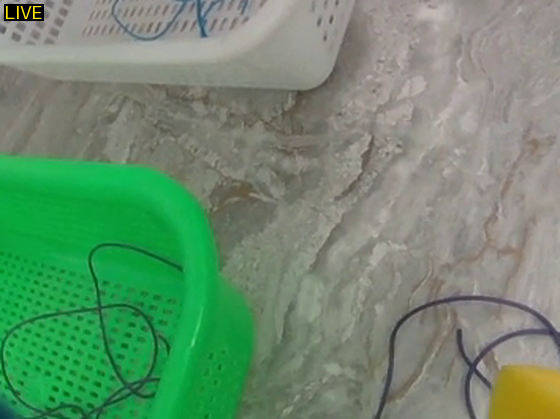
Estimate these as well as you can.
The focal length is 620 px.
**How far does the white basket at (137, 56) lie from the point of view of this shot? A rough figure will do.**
31cm

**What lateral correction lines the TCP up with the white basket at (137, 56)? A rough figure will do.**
3cm left

